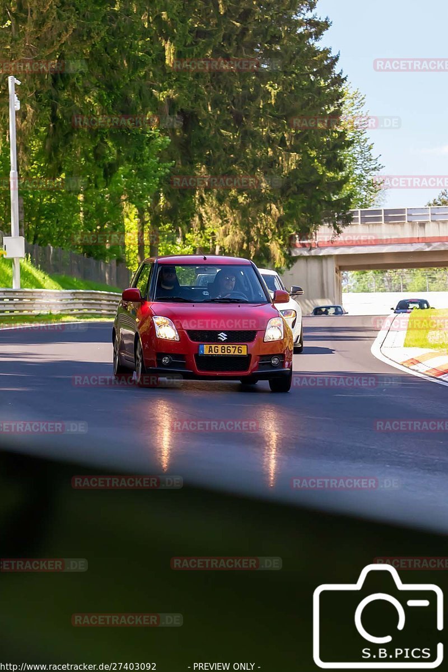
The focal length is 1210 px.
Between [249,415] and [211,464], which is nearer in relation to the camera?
[211,464]

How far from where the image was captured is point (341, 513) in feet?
24.0

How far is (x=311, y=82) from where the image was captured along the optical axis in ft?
238

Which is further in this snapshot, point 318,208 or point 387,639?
point 318,208

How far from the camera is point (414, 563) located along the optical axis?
5.87m

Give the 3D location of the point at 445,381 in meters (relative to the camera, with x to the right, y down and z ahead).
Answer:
(3.25, 0.66, 17.73)

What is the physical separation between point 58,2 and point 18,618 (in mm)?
37256

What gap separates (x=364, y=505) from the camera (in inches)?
297

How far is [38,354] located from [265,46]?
50.1 metres

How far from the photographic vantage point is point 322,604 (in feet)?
16.8

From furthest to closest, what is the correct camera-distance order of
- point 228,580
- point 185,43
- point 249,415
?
1. point 185,43
2. point 249,415
3. point 228,580

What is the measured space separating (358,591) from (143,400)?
28.7ft

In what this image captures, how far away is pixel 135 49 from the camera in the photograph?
45.1 metres

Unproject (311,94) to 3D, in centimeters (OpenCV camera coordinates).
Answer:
(523, -1442, 7206)

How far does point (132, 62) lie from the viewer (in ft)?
147

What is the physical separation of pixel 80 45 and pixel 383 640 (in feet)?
126

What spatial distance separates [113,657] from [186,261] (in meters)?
12.1

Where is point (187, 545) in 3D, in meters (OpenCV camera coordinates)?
(-0.19, 1.09, 6.29)

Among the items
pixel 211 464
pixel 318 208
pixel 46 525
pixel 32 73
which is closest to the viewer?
pixel 46 525

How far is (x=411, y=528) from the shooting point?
679 centimetres

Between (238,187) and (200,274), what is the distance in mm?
46110

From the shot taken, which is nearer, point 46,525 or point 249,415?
point 46,525

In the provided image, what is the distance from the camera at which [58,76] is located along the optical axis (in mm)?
40875
